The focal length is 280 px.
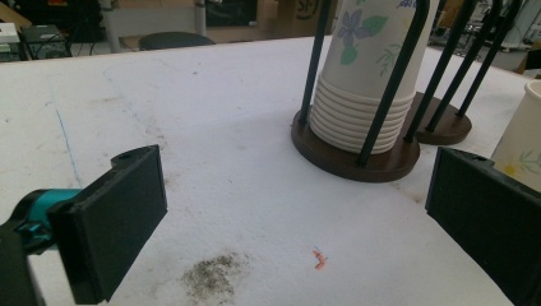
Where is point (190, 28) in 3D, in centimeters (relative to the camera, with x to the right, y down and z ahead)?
(-54.3, -84.3, 187.0)

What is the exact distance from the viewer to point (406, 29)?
0.162 m

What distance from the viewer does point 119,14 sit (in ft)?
4.969

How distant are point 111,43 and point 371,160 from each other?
1.742 metres

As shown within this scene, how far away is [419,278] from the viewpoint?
14.3cm

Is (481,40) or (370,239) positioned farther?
(481,40)

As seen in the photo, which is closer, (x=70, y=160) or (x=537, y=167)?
(x=537, y=167)

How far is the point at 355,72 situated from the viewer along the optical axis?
0.182 metres

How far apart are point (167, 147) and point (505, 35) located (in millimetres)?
302

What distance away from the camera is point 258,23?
2.728m

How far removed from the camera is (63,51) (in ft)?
4.363

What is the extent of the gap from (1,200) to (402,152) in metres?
0.266

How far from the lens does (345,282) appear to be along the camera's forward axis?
137 millimetres

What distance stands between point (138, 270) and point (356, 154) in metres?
0.158

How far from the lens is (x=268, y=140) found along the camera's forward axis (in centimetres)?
23.2

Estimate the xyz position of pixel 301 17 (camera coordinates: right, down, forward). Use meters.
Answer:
(0.279, -1.225, 2.489)

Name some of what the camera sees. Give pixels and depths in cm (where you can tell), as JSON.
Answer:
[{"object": "single white cup", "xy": [525, 137]}, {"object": "small orange scrap", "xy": [319, 259], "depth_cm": 14.5}]

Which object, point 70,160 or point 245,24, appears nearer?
point 70,160
